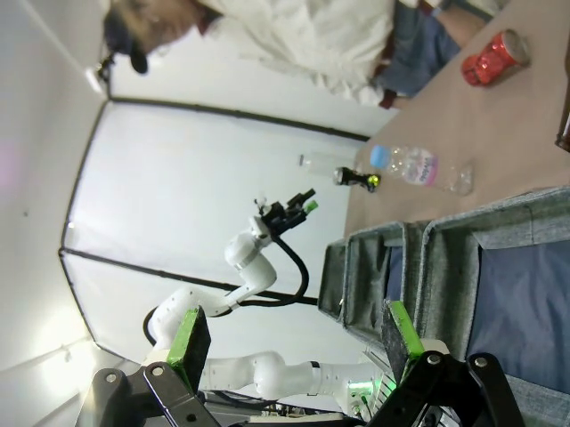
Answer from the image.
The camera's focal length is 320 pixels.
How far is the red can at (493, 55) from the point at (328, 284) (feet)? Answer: 2.7 feet.
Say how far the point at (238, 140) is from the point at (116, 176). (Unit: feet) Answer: 2.2 feet.
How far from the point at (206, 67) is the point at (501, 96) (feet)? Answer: 4.5 feet.
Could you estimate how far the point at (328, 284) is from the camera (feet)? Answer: 3.4 feet.
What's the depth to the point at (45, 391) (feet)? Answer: 4.7 feet.
